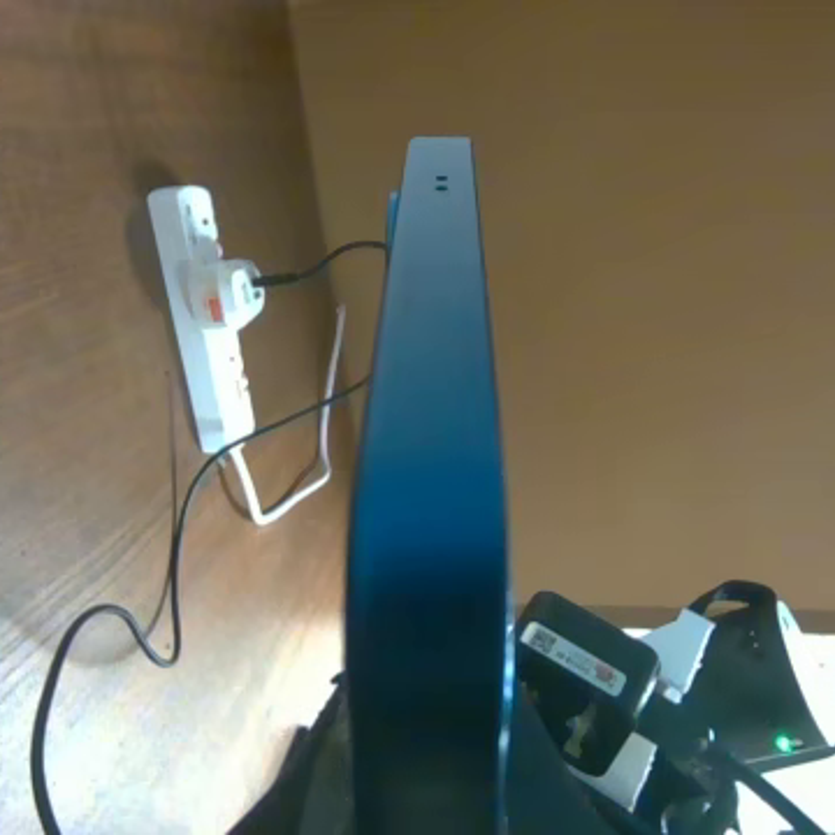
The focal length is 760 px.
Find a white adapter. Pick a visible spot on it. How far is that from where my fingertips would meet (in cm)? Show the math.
Where the fingertips would meet: at (441, 685), depth ≈ 9.5 cm
White adapter: at (212, 293), depth ≈ 54.8 cm
Ahead = object depth − fingertip depth = 54.8 − 9.5 = 45.3 cm
Right of the fingertips ≈ -17.1 cm
Down from the fingertips ≈ -12.5 cm
Straight-line distance = √(ahead² + right² + down²) = √(45.3² + (-17.1)² + (-12.5)²) = 50.0 cm
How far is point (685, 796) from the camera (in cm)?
30.5
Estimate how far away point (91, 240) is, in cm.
48.0
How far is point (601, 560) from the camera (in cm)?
103.2
